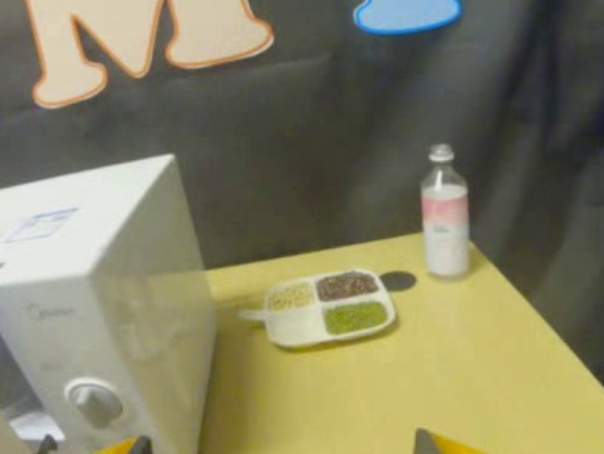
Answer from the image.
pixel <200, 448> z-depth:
17.4 inches
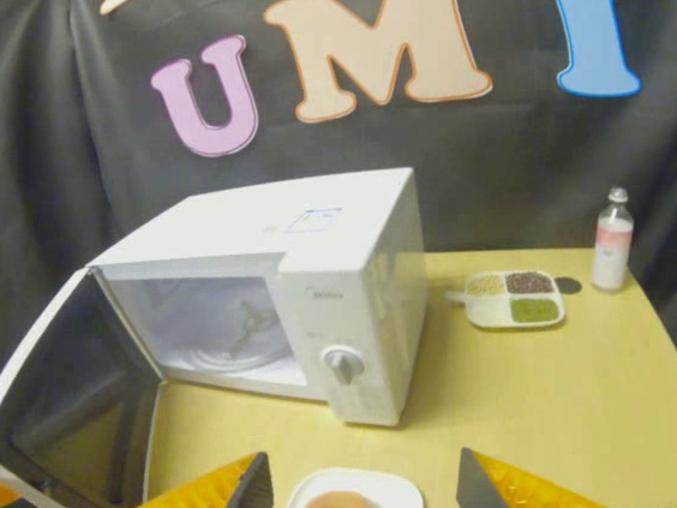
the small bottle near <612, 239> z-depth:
19.4 inches
